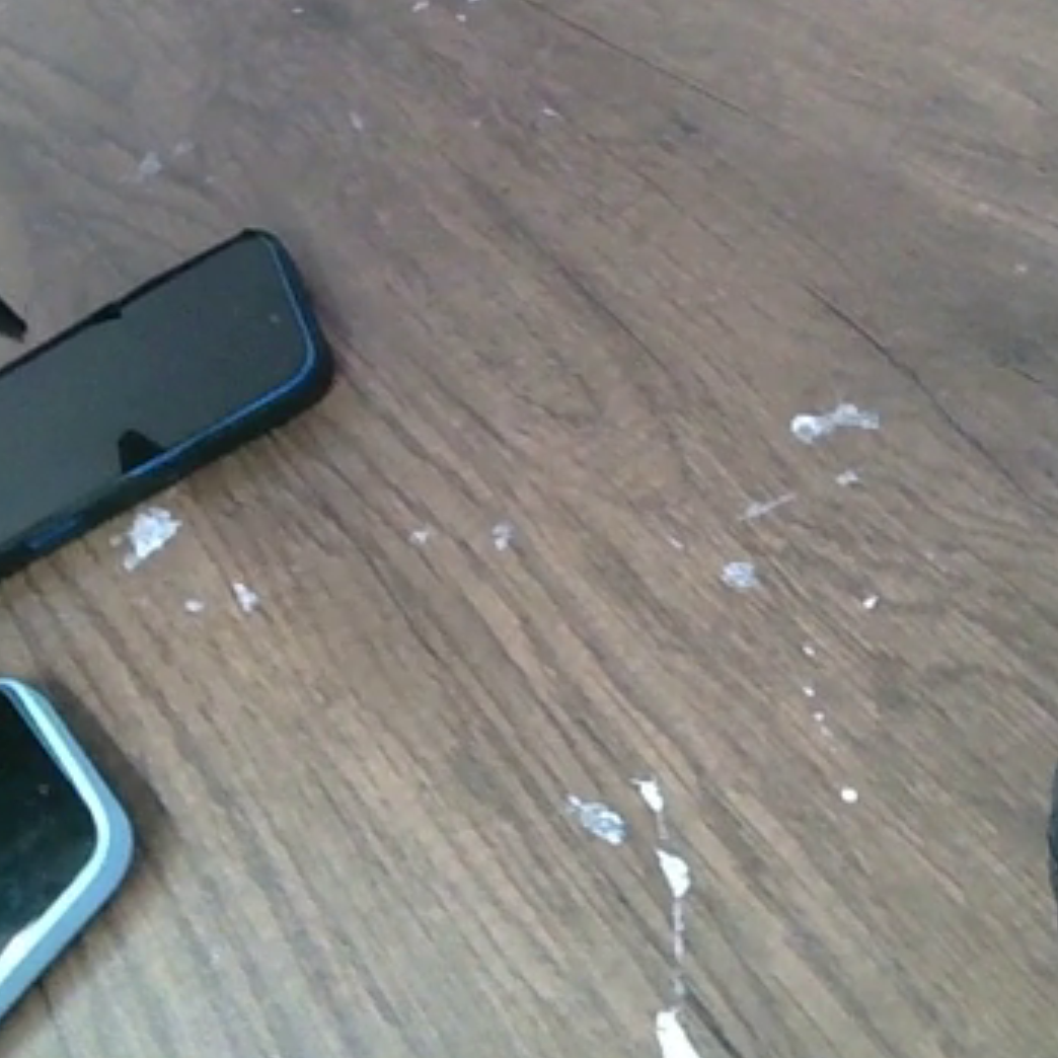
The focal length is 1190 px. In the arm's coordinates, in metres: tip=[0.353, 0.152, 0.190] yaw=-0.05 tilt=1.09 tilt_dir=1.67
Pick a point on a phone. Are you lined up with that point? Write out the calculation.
Phone: pixel (214, 354)
Where the gripper would land if it went straight down: (745, 1053)
Error right in the image ≈ -0.140 m
Error up in the image ≈ 0.192 m
Image right, in the arm's axes = (cos(yaw), sin(yaw)) = (cos(-0.05), sin(-0.05)) = (0.999, -0.050)
Image up, in the arm's axes = (-sin(yaw), cos(yaw)) = (0.050, 0.999)
Move = error right × image right + error up × image up = -0.140 × (0.999, -0.050) + 0.192 × (0.050, 0.999) = (-0.130, 0.199) m
Goal = tip + move = (0.353, 0.152) + (-0.130, 0.199) = (0.223, 0.351) m
Length of the move = √((-0.130)² + 0.199²) = 0.238 m
Lined up (within 0.02 m)? 0.238 ≥ 0.02, so no
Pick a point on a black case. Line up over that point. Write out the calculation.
Black case: pixel (253, 421)
Where the gripper would land if it went straight down: (745, 1053)
Error right in the image ≈ -0.125 m
Error up in the image ≈ 0.167 m
Image right, in the arm's axes = (cos(yaw), sin(yaw)) = (cos(-0.05), sin(-0.05)) = (0.999, -0.050)
Image up, in the arm's axes = (-sin(yaw), cos(yaw)) = (0.050, 0.999)
Move = error right × image right + error up × image up = -0.125 × (0.999, -0.050) + 0.167 × (0.050, 0.999) = (-0.117, 0.173) m
Goal = tip + move = (0.353, 0.152) + (-0.117, 0.173) = (0.236, 0.325) m
Length of the move = √((-0.117)² + 0.173²) = 0.209 m
Lined up to begin with (within 0.02 m)? 0.209 ≥ 0.02, so no
